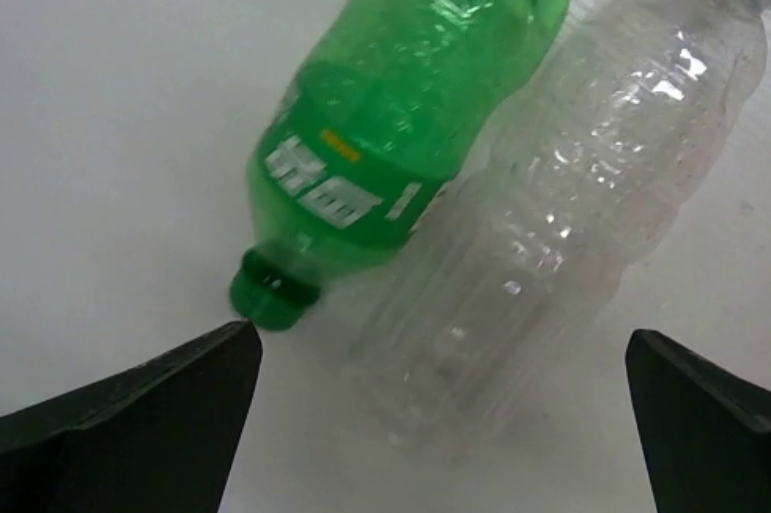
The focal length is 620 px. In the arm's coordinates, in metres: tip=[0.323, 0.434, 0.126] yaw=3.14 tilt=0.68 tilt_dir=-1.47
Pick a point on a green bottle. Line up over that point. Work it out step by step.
Green bottle: pixel (452, 16)
Spot straight below the gripper: (475, 260)
Offset right in the image ≈ -0.004 m
Offset up in the image ≈ 0.087 m
Image right, in the arm's axes = (cos(yaw), sin(yaw)) = (cos(3.14), sin(3.14)) = (-1.000, 0.002)
Image up, in the arm's axes = (-sin(yaw), cos(yaw)) = (-0.002, -1.000)
Move = offset right × image right + offset up × image up = -0.004 × (-1.000, 0.002) + 0.087 × (-0.002, -1.000) = (0.004, -0.087) m
New position = tip + move = (0.323, 0.434) + (0.004, -0.087) = (0.327, 0.347) m
Length of the move = √(0.004² + (-0.087)²) = 0.087 m
Lined up already (within 0.02 m)? 0.087 ≥ 0.02, so no
